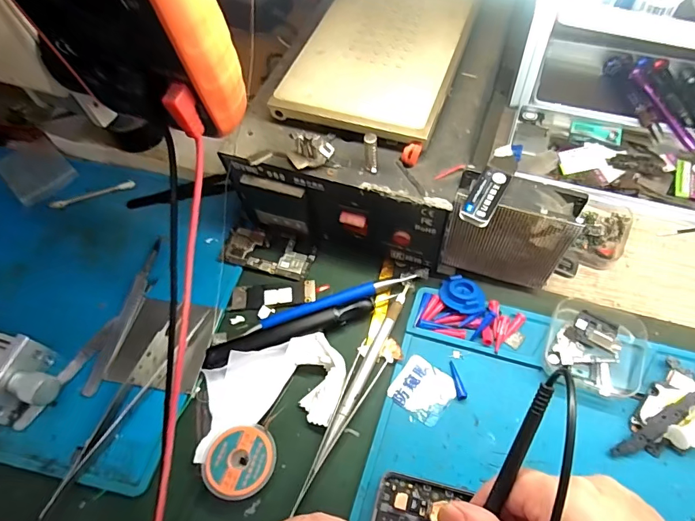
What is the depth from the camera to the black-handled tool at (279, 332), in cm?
31.0
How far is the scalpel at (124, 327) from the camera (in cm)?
32.6
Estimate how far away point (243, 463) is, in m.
0.27
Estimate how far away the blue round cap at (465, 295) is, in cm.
32.0
